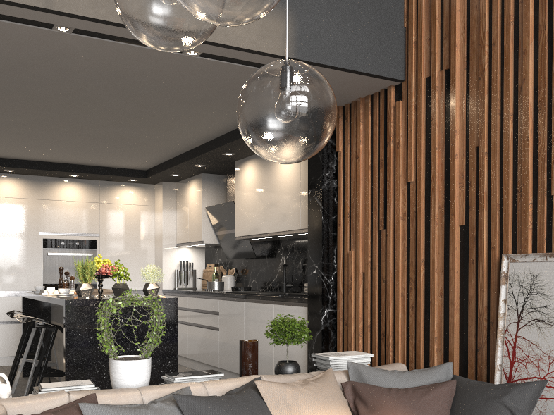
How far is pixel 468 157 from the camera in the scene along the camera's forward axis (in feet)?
12.4

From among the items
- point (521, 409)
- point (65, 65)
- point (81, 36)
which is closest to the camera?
point (521, 409)

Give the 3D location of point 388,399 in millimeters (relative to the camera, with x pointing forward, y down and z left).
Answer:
(2986, 949, -556)

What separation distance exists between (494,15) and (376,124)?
111 cm

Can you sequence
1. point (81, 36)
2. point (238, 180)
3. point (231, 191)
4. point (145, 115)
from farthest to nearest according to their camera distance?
point (231, 191), point (238, 180), point (145, 115), point (81, 36)

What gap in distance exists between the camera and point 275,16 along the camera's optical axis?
12.6ft

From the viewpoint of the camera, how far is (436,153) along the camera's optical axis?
3.98 metres

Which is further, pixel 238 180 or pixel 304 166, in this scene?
pixel 238 180

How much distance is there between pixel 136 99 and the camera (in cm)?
471

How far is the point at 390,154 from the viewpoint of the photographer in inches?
171

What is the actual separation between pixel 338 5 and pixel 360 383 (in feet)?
7.74

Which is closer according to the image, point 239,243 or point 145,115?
point 145,115

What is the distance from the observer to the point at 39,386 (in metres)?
2.92

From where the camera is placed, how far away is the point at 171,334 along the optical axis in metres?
4.93

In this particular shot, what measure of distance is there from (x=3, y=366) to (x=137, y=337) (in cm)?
325

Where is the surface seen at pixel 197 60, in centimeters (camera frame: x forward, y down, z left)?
(390, -89, 49)

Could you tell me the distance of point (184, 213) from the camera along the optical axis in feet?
25.7

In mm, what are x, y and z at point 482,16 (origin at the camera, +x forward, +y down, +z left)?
(3753, -1086, -1181)

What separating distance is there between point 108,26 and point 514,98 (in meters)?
2.23

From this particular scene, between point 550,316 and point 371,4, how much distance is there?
228 cm

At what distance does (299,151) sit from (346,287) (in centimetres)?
338

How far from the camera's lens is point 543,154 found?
3.33 metres

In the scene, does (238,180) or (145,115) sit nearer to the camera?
(145,115)
